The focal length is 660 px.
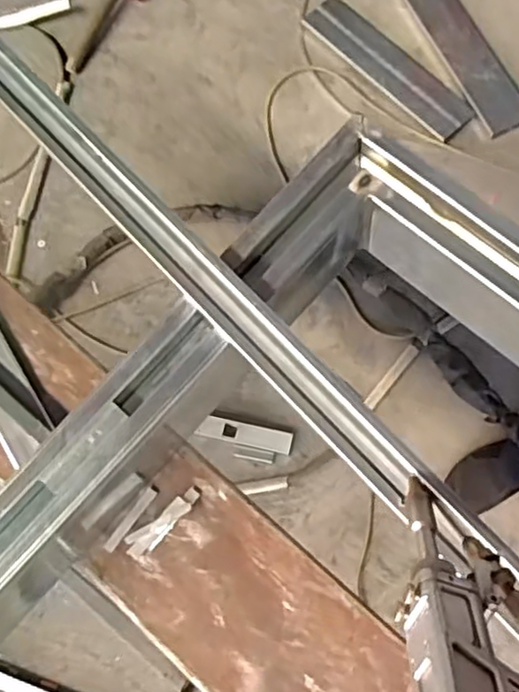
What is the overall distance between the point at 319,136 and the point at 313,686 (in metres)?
1.159

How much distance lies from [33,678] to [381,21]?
1.547 metres

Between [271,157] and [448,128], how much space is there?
0.378m

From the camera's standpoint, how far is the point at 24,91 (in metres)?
0.621

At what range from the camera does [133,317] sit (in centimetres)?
138.8

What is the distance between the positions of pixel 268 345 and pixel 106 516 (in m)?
0.233

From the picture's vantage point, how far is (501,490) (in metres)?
1.143

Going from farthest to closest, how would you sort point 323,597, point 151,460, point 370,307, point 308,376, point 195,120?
point 195,120 → point 370,307 → point 151,460 → point 323,597 → point 308,376

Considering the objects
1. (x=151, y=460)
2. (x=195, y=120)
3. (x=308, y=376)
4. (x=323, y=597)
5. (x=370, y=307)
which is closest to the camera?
(x=308, y=376)

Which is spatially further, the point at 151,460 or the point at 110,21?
the point at 110,21

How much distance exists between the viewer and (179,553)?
23.26 inches

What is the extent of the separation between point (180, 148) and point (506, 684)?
4.453ft

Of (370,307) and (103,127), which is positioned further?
(103,127)

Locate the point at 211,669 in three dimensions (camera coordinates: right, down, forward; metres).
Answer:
(-0.041, 0.279, 0.554)

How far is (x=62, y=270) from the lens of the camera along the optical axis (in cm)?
140.7

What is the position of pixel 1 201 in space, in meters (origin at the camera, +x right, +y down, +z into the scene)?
(-0.567, -0.314, 1.510)

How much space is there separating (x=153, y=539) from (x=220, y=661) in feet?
0.395

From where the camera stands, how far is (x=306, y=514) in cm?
123.5

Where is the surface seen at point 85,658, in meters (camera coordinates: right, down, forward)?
(-0.322, 0.579, 1.199)

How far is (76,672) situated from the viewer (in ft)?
3.886

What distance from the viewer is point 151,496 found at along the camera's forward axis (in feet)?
1.990

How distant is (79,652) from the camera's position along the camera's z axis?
3.961 feet

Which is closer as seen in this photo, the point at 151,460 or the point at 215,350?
the point at 215,350
